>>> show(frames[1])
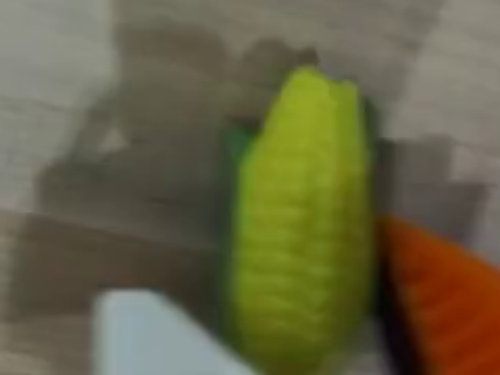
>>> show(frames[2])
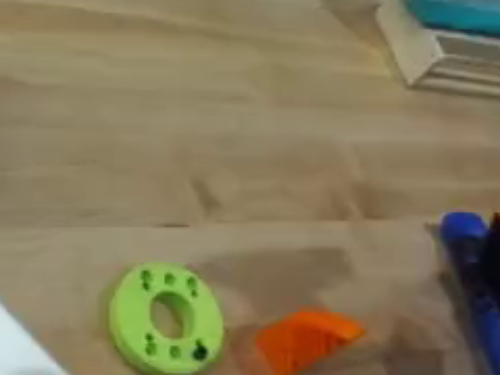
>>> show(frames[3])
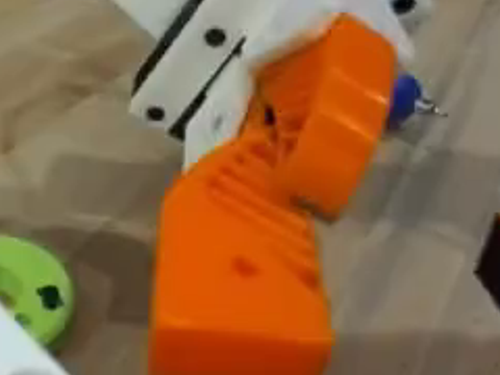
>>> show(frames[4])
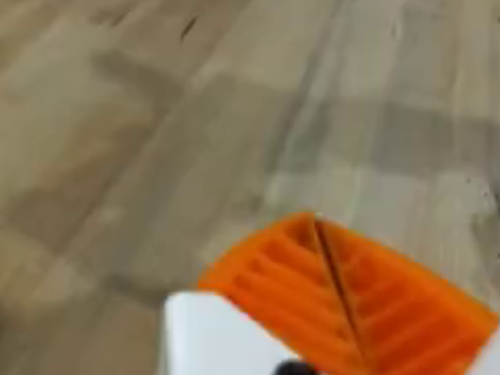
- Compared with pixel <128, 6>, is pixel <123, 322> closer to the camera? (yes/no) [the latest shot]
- Yes.
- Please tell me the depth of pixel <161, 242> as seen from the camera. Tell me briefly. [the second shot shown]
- The z-distance from the camera to pixel <161, 242> is 613 mm.
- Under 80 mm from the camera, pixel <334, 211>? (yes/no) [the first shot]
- No.
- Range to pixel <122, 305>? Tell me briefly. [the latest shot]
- The depth of pixel <122, 305> is 395 mm.
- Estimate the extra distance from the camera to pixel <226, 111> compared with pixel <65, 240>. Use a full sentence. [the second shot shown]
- With pixel <65, 240> set to zero depth, pixel <226, 111> sits at 168 mm.
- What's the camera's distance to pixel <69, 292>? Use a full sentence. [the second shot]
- The estimated depth of pixel <69, 292> from the camera is 543 mm.
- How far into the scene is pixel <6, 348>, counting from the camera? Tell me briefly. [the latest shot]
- By my estimate, pixel <6, 348> is 354 mm from the camera.
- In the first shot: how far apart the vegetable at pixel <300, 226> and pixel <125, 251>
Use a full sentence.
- Taking depth into account, the vegetable at pixel <300, 226> and pixel <125, 251> are 45 mm apart.
